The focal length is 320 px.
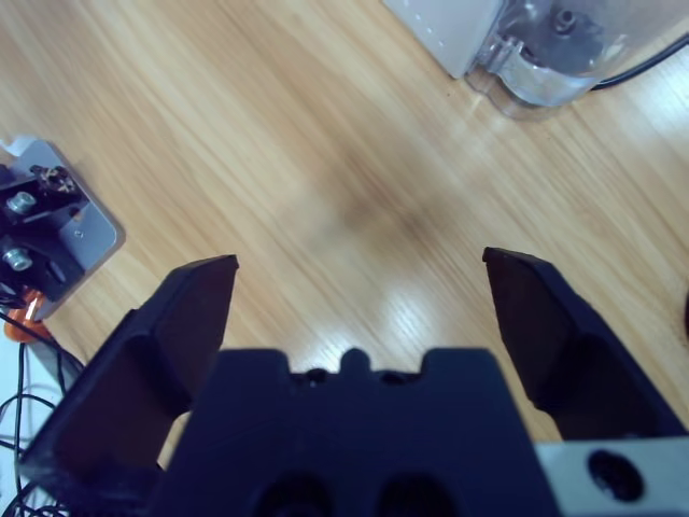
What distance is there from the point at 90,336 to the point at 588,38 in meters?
0.387

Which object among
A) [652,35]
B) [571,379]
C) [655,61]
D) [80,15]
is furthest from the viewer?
[80,15]

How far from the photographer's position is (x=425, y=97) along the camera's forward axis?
24.0 cm

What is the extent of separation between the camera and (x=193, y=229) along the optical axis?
0.254 m

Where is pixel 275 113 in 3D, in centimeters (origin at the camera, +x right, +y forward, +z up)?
(-6.0, 24.6, 12.3)

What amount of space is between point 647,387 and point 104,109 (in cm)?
35.7

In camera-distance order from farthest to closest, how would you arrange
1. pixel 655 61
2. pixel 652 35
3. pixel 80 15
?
pixel 80 15, pixel 655 61, pixel 652 35

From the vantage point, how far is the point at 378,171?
24.5 centimetres

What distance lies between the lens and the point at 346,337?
25.2cm

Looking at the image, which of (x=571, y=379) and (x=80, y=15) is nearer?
(x=571, y=379)

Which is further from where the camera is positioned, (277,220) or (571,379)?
(277,220)

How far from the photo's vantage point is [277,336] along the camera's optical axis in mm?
255

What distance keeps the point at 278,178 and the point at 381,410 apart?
23.0cm

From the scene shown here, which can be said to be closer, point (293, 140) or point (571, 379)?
point (571, 379)

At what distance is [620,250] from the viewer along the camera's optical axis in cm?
23.8

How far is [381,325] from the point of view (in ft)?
0.820

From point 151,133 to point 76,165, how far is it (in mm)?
69

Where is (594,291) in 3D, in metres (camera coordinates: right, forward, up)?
(0.183, 0.241, -0.013)

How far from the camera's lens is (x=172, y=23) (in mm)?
247

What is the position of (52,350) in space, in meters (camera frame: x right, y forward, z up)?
(-0.262, 0.272, -0.067)

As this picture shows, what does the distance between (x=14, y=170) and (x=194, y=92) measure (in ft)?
0.536

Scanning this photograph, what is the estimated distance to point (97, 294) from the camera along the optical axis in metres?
0.261

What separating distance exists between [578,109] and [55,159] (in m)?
0.408
